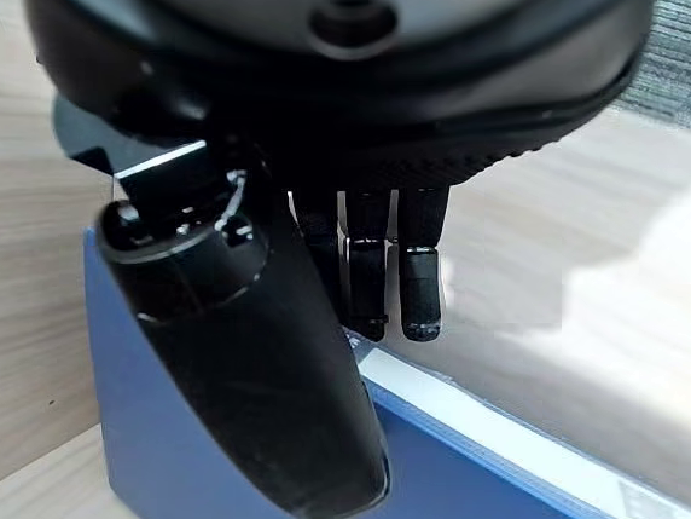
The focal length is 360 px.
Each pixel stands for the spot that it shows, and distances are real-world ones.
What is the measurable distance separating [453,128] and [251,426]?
60 mm

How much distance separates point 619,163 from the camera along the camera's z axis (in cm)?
13.6

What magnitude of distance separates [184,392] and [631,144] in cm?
15.8

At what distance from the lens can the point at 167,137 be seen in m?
0.05

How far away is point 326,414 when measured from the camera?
0.218ft

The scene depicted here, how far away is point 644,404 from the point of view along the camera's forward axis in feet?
0.49

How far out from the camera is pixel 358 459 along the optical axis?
0.241ft

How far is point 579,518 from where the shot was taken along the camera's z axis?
3.82 inches

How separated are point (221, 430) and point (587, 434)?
0.547 feet

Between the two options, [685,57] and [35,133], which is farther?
[35,133]

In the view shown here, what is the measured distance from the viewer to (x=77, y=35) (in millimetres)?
45

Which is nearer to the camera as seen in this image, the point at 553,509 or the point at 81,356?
the point at 553,509

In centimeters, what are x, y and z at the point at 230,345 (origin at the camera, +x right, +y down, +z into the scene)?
(-1.8, 1.3, 5.6)

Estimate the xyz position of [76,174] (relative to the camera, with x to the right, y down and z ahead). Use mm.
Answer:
(-157, -49, 212)

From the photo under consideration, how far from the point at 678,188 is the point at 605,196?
0.067ft

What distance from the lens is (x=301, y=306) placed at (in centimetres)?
6.1

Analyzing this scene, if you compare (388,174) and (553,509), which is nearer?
(388,174)

